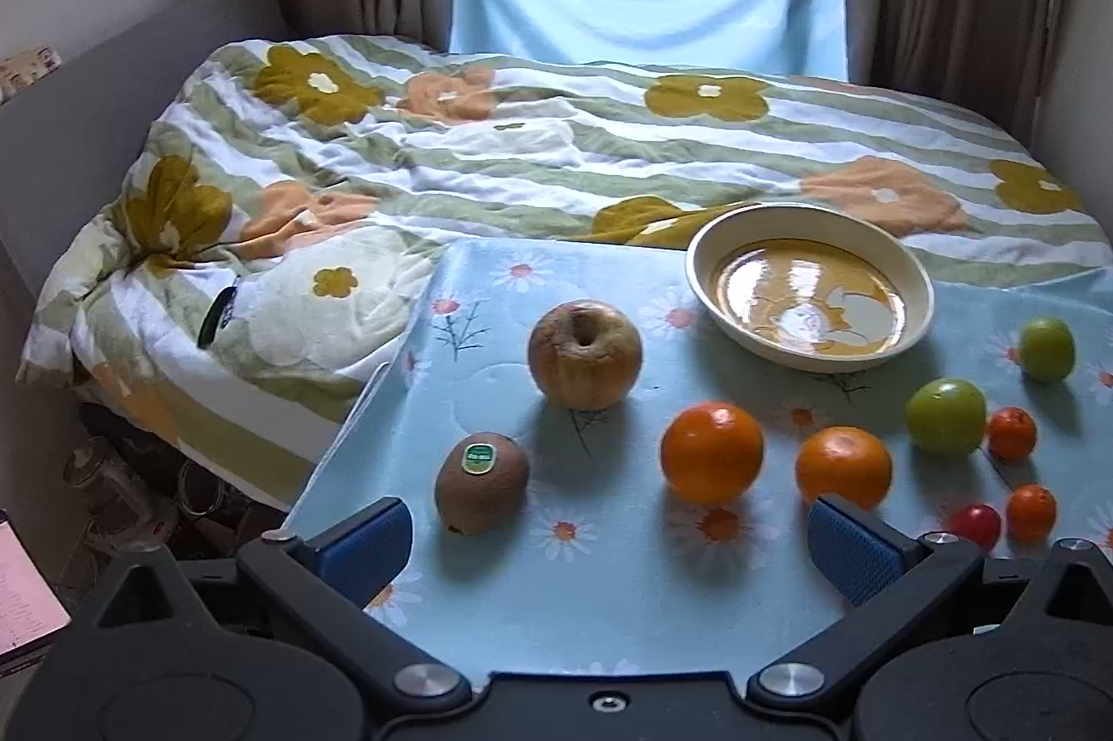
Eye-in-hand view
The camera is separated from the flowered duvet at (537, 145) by 1.09 m.
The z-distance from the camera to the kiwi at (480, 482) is 0.33 m.
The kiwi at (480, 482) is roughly 0.05 m across.
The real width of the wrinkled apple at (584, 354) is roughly 0.07 m.
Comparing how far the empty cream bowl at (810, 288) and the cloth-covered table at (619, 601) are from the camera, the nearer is the cloth-covered table.
